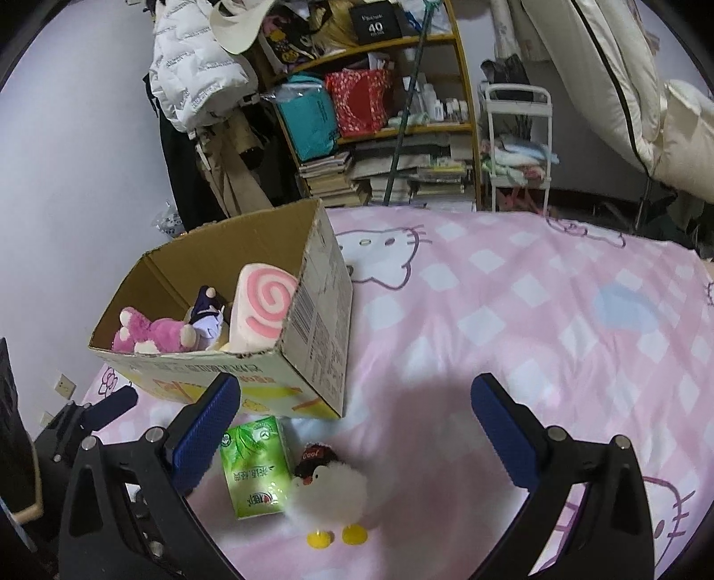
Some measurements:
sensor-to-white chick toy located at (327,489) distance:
137 mm
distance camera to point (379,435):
186 mm
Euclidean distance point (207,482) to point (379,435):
162 mm
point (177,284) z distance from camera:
305 mm
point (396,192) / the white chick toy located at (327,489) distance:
1023 mm
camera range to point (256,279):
179 mm
